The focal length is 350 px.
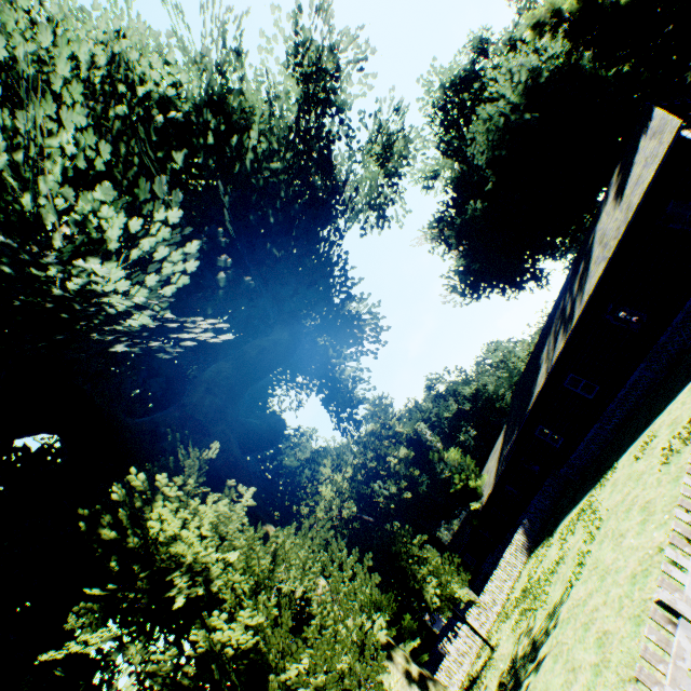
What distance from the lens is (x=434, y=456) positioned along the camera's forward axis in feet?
138

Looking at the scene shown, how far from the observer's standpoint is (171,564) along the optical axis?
17.6 ft

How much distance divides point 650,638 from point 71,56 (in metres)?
17.7

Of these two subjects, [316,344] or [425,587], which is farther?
[316,344]

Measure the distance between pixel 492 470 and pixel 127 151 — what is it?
39.7 meters

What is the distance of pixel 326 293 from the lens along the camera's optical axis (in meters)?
24.6

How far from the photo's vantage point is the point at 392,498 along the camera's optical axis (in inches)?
1486

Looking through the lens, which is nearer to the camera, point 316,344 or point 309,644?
point 309,644

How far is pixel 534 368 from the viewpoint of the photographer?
24109 mm

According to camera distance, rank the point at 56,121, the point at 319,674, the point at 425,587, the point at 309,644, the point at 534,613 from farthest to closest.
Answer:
the point at 425,587, the point at 534,613, the point at 56,121, the point at 309,644, the point at 319,674

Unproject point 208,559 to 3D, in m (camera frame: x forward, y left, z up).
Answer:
(5.05, 2.00, -3.14)

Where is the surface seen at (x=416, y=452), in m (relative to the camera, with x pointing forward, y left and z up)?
(43.97, -9.00, -13.67)

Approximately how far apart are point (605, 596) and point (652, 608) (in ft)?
23.4

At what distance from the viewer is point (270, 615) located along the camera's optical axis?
452 cm

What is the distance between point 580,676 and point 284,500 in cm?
1476

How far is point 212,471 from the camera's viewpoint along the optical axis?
11.0 meters

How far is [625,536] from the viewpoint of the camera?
31.4ft

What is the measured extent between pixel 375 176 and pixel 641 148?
1322 centimetres

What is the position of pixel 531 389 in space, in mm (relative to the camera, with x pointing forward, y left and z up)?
(23156, -12483, -2931)

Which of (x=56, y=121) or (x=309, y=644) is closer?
(x=309, y=644)

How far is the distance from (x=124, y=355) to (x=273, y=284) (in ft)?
22.5

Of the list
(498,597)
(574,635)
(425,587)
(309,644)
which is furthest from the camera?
(498,597)

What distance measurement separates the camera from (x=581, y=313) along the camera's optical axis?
57.4ft
